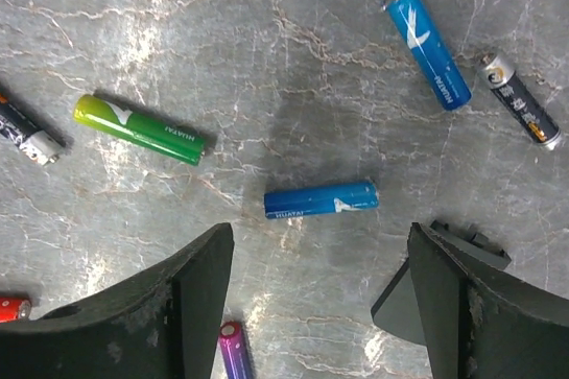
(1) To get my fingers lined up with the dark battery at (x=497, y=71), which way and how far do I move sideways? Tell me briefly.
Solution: That's 2.3 inches right.
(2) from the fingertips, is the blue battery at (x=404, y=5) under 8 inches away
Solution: yes
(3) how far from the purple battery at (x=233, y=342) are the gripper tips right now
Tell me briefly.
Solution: I'd put it at 2.8 inches.
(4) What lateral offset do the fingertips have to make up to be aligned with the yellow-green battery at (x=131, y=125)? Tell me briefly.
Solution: It comes to 2.5 inches left.
